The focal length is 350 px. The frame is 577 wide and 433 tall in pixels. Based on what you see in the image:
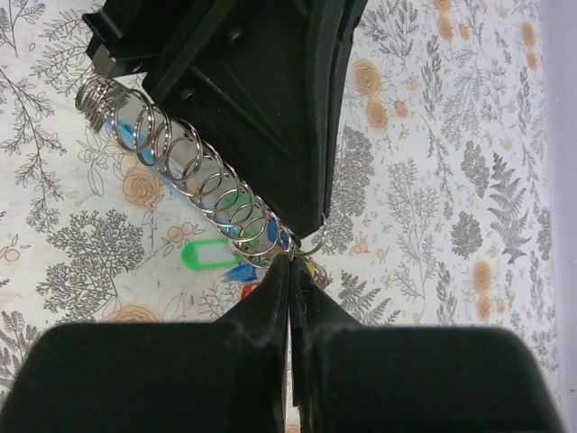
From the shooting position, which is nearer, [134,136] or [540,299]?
[134,136]

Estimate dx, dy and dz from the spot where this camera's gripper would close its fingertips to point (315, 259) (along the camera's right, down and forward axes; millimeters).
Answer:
(23, 17, 179)

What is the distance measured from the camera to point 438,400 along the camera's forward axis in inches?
1.17

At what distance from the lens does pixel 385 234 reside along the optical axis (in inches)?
14.64

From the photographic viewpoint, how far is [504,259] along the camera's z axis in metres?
0.474

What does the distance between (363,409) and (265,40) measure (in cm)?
11.2

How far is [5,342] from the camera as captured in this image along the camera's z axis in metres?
0.216

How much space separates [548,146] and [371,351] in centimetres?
66.1

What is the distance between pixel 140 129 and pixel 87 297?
0.168m

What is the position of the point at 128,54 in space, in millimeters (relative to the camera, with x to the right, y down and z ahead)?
(-52, -53, 111)

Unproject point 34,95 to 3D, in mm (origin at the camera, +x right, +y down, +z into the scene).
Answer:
(-169, -83, 230)

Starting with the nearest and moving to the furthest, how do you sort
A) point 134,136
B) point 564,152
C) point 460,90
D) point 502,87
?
point 134,136
point 460,90
point 502,87
point 564,152

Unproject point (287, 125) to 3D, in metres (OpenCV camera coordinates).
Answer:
(-0.002, -0.034, 0.125)

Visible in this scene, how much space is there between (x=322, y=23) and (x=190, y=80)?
50 mm

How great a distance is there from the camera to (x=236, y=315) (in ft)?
0.279

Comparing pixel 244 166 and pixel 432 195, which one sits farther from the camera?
pixel 432 195

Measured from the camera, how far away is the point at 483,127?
0.466m

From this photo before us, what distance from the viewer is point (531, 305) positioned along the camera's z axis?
502mm

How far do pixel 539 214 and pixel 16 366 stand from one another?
2.073 ft

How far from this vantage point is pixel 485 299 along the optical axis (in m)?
0.450

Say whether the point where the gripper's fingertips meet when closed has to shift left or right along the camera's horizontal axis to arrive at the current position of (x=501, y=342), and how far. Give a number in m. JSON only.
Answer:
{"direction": "right", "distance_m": 0.021}

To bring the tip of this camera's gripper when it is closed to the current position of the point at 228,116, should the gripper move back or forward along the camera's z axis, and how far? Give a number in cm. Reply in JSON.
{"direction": "back", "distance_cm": 1.9}

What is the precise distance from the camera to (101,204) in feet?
0.806

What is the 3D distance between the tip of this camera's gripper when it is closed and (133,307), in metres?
0.159

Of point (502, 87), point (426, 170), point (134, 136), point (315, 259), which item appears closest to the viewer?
point (134, 136)

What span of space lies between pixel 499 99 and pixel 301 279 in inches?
19.92
